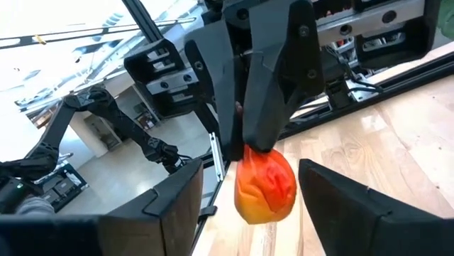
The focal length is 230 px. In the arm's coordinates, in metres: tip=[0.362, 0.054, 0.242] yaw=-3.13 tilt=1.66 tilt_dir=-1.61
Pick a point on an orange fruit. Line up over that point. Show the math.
Orange fruit: at (264, 183)
Spot straight below the gripper: (249, 167)
Offset right in the picture ≈ 0.006 m
Offset up in the picture ≈ -0.025 m
Picture right, in the arm's axes = (cos(yaw), sin(yaw)) = (cos(-3.13), sin(-3.13)) = (-1.000, -0.012)
Picture up, in the arm's axes = (-sin(yaw), cos(yaw)) = (0.012, -1.000)
Move = offset right · picture right + offset up · picture up = 0.006 · (-1.000, -0.012) + (-0.025) · (0.012, -1.000) = (-0.006, 0.025) m
Target = tip + move = (0.362, 0.054) + (-0.006, 0.025) = (0.356, 0.079) m
Length of the move = √((-0.006)² + 0.025²) = 0.026 m
Already lined up (within 0.02 m)? 0.026 ≥ 0.02, so no
